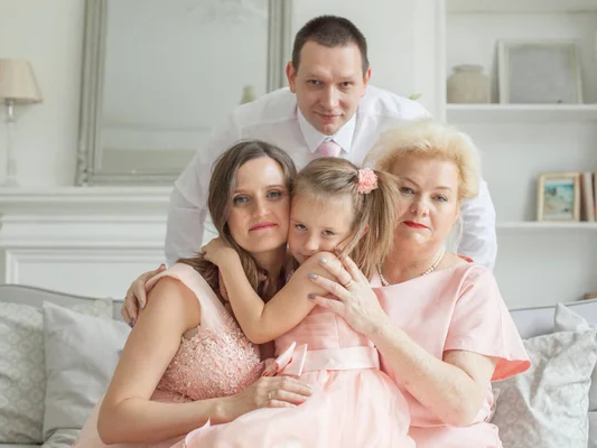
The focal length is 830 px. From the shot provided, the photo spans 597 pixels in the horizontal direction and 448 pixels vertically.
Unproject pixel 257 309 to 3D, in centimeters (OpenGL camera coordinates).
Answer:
(-8, -17, -162)

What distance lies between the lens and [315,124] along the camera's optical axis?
244 centimetres

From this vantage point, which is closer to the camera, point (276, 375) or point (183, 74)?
point (276, 375)

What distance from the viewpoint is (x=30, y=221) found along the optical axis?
159 inches

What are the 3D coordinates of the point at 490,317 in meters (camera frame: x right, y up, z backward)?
(0.39, -0.19, -1.69)

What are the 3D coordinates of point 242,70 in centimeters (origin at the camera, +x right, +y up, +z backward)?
(-28, 77, -414)

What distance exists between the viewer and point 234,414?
1.51m

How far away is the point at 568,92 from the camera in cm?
424

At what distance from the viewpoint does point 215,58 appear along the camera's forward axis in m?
4.15

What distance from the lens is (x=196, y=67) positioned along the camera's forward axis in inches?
164

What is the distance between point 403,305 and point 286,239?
280mm

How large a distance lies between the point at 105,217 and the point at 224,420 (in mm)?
2680

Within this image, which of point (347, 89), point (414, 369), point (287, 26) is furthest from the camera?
point (287, 26)

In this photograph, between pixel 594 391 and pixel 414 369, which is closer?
pixel 414 369

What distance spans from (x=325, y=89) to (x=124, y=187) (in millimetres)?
1877

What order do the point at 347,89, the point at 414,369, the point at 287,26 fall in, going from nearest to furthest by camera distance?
the point at 414,369 → the point at 347,89 → the point at 287,26

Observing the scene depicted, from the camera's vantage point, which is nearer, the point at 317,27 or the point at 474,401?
the point at 474,401

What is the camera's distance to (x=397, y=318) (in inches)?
67.2

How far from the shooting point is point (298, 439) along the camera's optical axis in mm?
1438

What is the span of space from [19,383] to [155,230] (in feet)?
4.72

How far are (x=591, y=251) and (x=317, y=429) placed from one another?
321 cm

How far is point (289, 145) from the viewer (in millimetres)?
2590

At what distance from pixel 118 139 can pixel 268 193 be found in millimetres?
2580
